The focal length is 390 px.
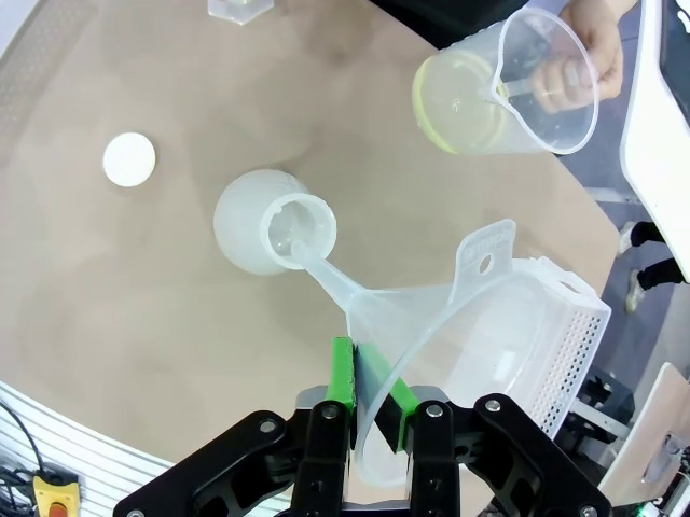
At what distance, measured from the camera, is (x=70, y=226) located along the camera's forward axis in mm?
322

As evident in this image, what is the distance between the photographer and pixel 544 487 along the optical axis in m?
0.072

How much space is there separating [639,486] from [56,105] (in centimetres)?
209.4

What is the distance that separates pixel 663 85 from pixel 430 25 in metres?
0.689

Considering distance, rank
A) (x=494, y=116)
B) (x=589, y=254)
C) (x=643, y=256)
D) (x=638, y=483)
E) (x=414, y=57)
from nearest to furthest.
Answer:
1. (x=494, y=116)
2. (x=414, y=57)
3. (x=589, y=254)
4. (x=638, y=483)
5. (x=643, y=256)

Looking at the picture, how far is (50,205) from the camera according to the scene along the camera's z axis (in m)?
0.311

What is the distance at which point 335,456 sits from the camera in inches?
3.33

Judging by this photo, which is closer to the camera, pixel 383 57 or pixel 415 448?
pixel 415 448

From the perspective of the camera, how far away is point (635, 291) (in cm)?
198.4

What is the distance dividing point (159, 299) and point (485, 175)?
1.354 feet

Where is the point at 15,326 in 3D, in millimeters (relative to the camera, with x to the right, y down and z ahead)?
(-358, 67, 309)

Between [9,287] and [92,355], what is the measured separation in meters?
0.122

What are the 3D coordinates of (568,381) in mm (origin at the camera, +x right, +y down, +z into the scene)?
(344, 182, 525)

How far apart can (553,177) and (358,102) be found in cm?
32.1

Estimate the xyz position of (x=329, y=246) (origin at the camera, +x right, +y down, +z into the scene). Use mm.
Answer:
(-11, -12, 245)

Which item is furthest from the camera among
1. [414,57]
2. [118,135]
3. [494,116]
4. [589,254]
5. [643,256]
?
[643,256]

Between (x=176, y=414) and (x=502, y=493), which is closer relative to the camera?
(x=502, y=493)

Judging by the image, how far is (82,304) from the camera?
13.23 inches

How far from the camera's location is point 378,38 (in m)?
0.400

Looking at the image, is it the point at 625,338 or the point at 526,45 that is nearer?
the point at 526,45

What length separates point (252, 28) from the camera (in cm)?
35.3

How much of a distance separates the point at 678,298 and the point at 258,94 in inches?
140.61

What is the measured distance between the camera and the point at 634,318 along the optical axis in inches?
84.78
